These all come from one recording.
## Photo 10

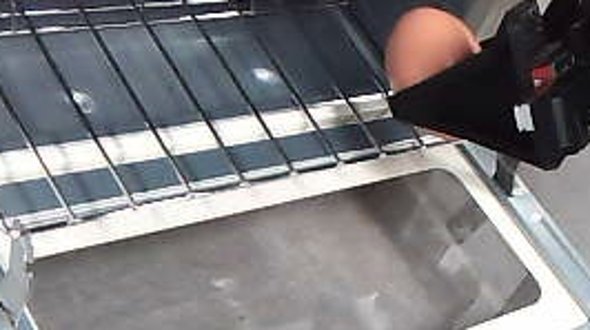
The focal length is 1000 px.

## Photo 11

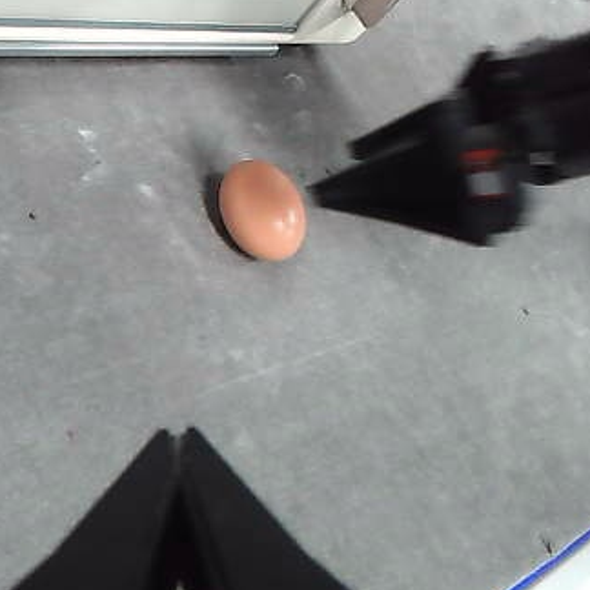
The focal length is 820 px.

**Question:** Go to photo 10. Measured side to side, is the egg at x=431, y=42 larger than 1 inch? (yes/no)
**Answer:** Yes

